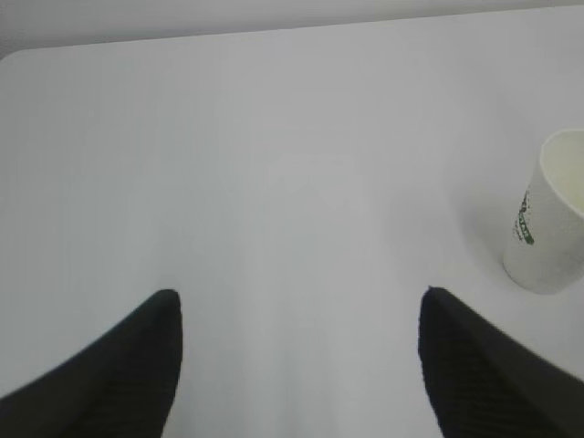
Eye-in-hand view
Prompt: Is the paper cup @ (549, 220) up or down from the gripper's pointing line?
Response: down

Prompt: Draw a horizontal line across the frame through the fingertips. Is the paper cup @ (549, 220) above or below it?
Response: above

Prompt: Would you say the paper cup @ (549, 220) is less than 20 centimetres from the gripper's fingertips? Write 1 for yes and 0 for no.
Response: 0

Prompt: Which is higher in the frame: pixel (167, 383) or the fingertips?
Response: the fingertips

